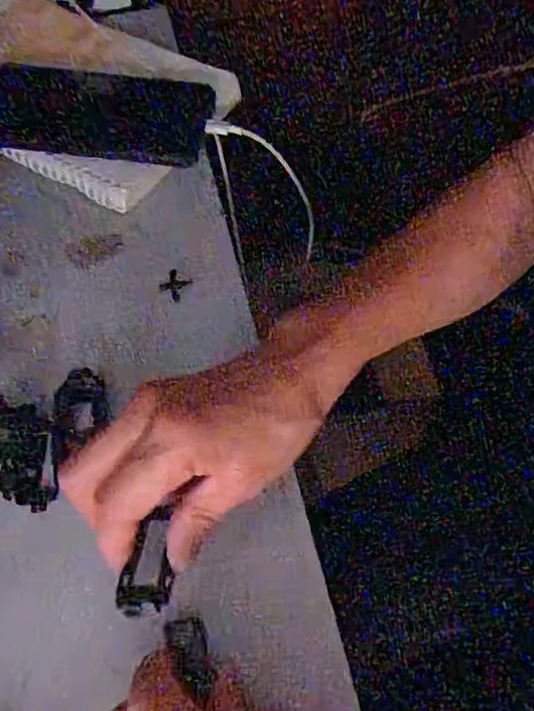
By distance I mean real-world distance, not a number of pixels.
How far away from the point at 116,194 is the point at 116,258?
0.158 feet

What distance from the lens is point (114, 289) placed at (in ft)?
1.25

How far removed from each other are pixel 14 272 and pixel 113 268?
6.4 centimetres

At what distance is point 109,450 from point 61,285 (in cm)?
17.0

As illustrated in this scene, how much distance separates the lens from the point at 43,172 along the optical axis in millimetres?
430

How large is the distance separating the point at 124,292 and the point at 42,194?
0.319 ft

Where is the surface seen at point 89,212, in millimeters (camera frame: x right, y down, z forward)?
(-119, -95, 407)

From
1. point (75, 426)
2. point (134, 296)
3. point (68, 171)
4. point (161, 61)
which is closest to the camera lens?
point (75, 426)

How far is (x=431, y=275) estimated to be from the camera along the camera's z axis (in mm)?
362

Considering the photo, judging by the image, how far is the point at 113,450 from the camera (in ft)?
0.83

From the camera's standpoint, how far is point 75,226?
0.40 meters

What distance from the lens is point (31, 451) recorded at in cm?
32.8

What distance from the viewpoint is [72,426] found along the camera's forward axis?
33.0 cm

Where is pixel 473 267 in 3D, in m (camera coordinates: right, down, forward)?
(0.127, -0.054, 0.361)

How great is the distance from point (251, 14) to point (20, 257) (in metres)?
0.21

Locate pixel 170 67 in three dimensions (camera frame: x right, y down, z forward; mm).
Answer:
(-73, -220, 467)

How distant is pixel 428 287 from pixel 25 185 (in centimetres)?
27.7

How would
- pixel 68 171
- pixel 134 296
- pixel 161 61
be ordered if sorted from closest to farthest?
pixel 134 296 < pixel 68 171 < pixel 161 61

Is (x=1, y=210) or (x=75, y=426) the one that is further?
(x=1, y=210)

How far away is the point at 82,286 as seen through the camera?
386 mm

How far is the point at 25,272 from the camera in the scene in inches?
15.43

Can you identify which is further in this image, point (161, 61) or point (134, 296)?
point (161, 61)

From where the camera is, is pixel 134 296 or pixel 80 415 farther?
pixel 134 296
